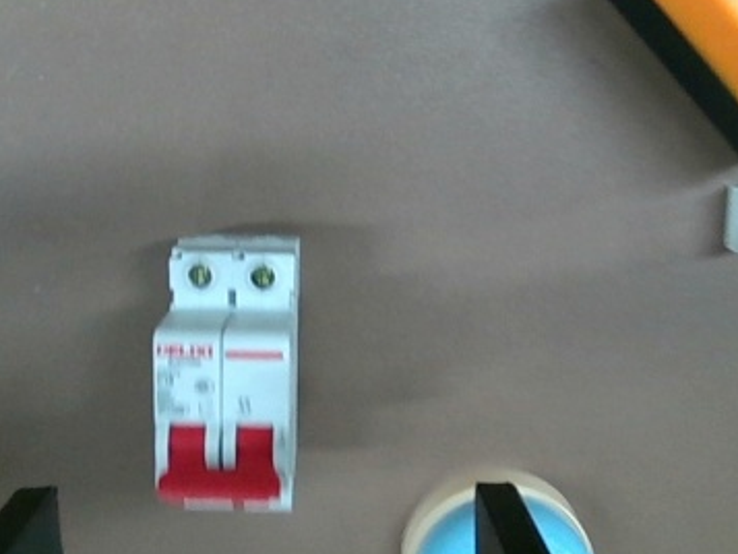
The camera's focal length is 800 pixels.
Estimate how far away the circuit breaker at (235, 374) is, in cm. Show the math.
Physical size ~ 3.7 cm
Opposite edges: (154, 374), (298, 374)
Apparent size = 298 - 154 = 144 px
Distance = focal length * physical size / apparent size = 800 * 3.7 / 144 = 20.6 cm
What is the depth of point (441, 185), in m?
0.26
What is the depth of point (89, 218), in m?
0.27
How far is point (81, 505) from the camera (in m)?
0.28
